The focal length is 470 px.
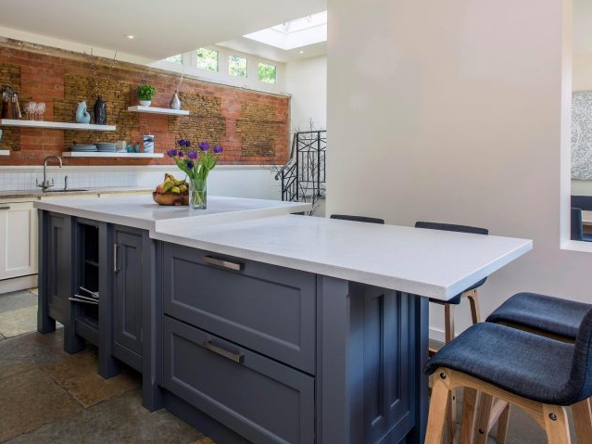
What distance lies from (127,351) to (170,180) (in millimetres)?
1073

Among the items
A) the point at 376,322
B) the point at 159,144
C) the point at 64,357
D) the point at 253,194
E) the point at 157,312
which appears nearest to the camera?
the point at 376,322

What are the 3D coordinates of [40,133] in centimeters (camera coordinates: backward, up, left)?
(-502, 99, 287)

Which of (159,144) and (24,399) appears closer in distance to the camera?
(24,399)

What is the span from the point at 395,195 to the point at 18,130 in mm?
4041

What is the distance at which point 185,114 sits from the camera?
6.38 metres

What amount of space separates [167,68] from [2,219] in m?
3.23

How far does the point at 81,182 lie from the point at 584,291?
5036mm

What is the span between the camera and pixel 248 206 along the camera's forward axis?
2917 millimetres

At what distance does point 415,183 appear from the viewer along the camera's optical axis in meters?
3.45

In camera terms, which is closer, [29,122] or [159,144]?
[29,122]

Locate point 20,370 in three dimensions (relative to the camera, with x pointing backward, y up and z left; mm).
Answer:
(-2700, -892, 1656)

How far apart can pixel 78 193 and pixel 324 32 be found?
4.47 meters

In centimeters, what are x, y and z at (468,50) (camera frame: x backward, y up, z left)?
(-314, 112, -112)

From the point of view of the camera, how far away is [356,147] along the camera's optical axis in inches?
147

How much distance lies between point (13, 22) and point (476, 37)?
169 inches

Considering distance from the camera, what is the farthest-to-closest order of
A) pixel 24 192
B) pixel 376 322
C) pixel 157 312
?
1. pixel 24 192
2. pixel 157 312
3. pixel 376 322

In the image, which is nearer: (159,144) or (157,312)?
(157,312)

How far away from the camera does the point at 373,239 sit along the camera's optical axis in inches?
80.6

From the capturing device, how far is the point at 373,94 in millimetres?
3605

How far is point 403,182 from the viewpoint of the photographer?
3508mm

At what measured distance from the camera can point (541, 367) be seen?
135 centimetres

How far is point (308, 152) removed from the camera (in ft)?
26.8
